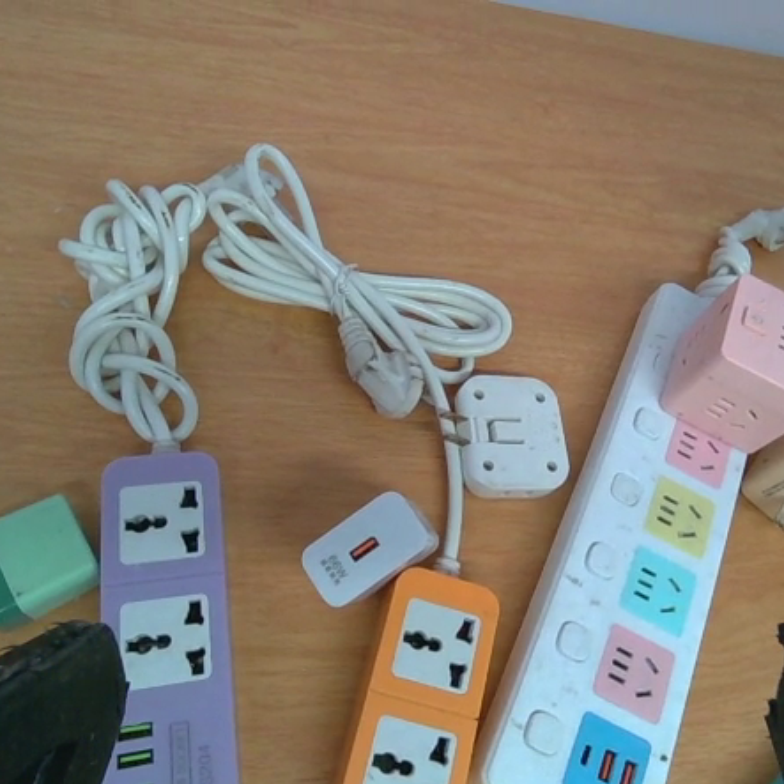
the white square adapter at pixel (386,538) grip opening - 30 millimeters.
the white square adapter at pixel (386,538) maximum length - 52 millimeters.
